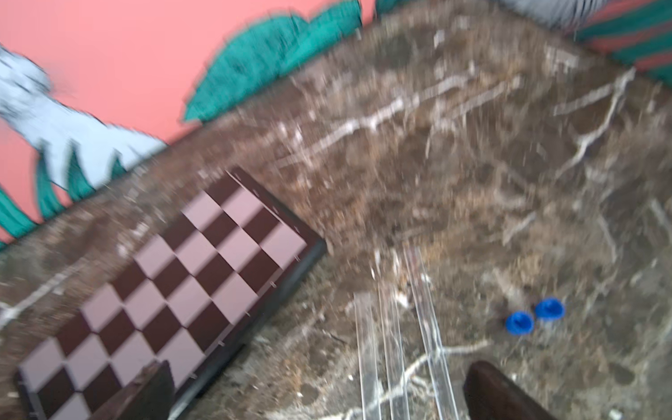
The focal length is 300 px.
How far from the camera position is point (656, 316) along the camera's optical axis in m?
0.27

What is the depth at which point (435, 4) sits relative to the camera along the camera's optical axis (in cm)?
48.5

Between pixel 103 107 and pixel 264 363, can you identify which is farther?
pixel 103 107

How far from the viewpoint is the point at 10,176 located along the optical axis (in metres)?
0.33

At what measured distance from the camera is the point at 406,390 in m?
0.26

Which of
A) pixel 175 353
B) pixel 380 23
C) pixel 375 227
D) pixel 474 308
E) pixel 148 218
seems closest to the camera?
pixel 175 353

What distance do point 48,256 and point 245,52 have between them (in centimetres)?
35.3

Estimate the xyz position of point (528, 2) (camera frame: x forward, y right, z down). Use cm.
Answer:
(52.3, 32.1, -32.5)

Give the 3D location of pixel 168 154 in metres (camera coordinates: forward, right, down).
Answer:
(0.392, -0.229, -0.070)

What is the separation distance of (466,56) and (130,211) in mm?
488

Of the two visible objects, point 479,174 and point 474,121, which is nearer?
point 479,174

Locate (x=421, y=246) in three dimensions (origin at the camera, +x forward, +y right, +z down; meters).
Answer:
(0.314, 0.085, 0.034)

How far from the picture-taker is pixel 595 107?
14.74 inches

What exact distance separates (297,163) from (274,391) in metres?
0.23

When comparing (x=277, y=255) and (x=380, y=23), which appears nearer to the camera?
(x=277, y=255)

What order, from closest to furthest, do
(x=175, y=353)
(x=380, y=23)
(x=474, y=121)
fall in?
(x=175, y=353), (x=474, y=121), (x=380, y=23)

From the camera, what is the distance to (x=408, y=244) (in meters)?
0.32

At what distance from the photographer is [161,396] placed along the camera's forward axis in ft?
0.28

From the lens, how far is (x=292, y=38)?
45.5cm

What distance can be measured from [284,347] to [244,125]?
27.4 centimetres

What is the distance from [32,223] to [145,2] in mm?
319

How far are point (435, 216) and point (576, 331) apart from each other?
145 mm

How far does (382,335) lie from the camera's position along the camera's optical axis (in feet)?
0.92
